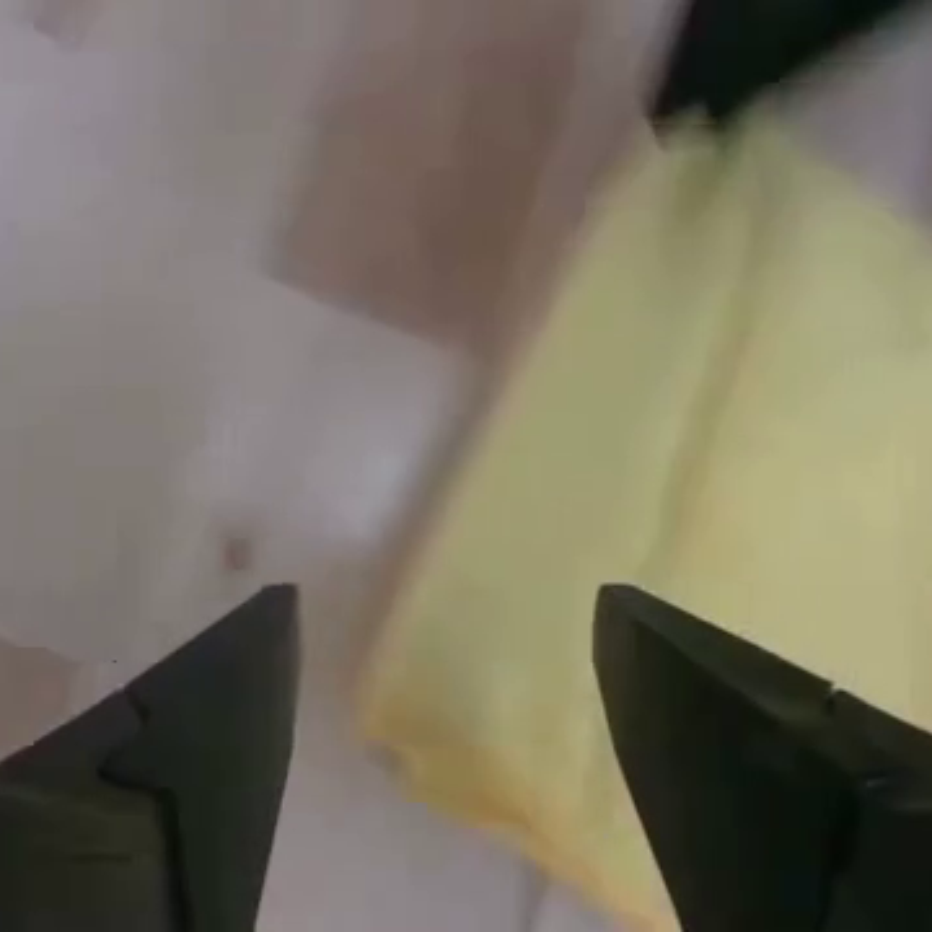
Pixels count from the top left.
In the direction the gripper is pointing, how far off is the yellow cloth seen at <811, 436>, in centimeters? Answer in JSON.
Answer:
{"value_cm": 7.1}
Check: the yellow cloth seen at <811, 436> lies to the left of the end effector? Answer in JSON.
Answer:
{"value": false}
